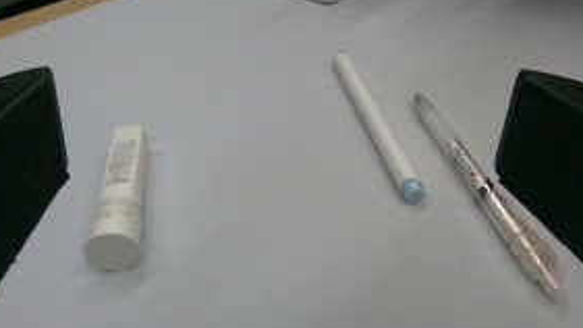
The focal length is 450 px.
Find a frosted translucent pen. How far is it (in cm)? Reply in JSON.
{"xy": [532, 252], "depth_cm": 20.2}
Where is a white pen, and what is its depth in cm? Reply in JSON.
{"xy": [401, 171], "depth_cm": 24.4}
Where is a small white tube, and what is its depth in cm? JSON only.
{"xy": [113, 246], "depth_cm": 21.2}
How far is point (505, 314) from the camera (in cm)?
18.7
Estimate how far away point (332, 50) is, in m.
0.38
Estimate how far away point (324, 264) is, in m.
0.21
